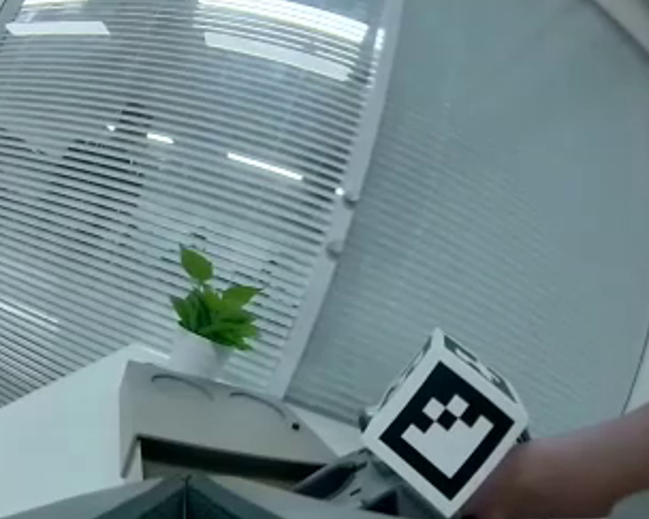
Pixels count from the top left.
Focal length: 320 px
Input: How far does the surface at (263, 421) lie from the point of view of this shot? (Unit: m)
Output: Depth: 0.346 m.
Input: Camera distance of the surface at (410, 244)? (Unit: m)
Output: Its depth is about 0.737 m.
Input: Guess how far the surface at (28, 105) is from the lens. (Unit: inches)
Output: Roughly 22.2 in from the viewpoint.
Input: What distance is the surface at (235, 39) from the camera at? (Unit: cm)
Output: It's about 69.6 cm away.
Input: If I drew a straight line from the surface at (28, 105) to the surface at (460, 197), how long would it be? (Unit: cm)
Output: It's about 104.8 cm.
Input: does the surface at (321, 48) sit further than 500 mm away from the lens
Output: Yes.
